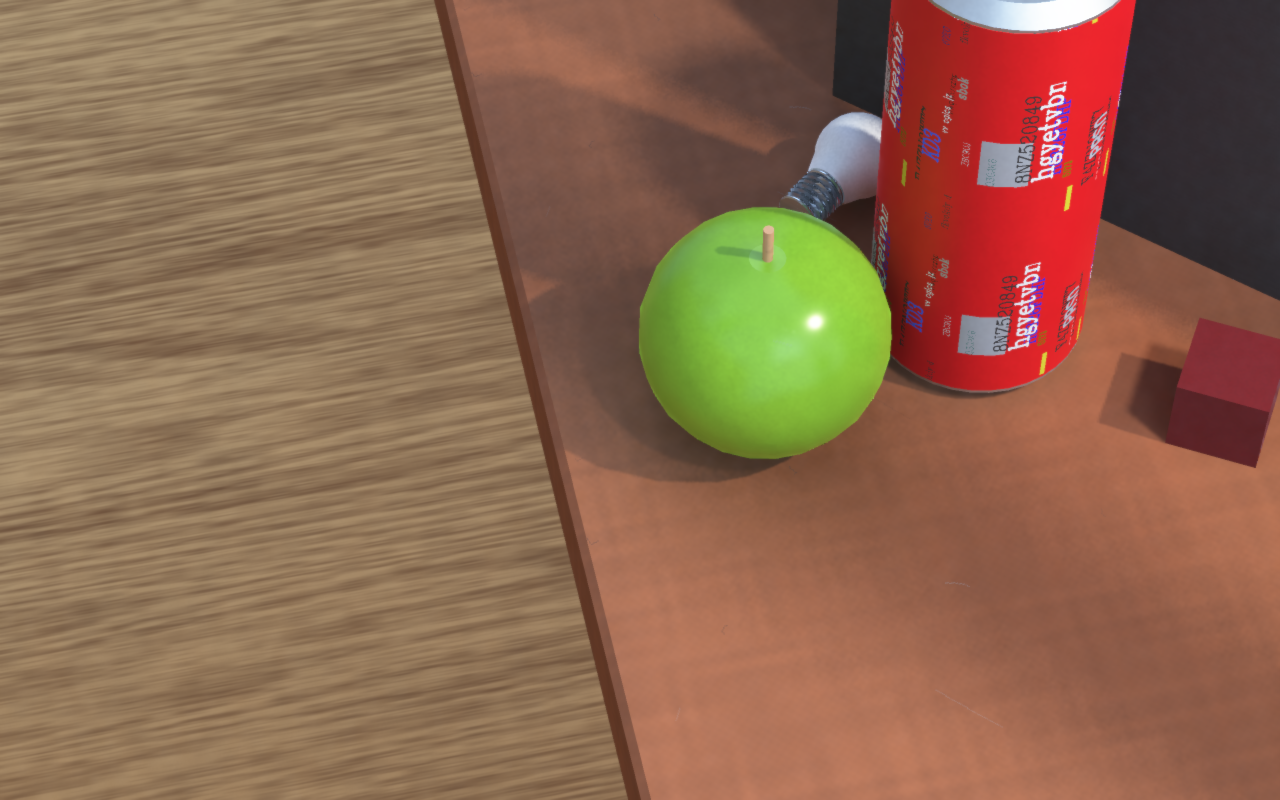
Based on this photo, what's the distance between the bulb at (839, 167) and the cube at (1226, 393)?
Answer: Estimated: 0.116 metres.
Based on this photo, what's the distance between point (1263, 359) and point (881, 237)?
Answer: Estimated: 0.095 metres.
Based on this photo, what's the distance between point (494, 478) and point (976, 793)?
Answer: Estimated: 1.006 metres.
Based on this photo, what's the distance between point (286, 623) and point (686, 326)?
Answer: Estimated: 0.947 metres.
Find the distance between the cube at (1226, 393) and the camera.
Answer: Roughly 0.752 metres.
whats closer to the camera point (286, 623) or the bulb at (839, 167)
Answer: The bulb at (839, 167) is closest.
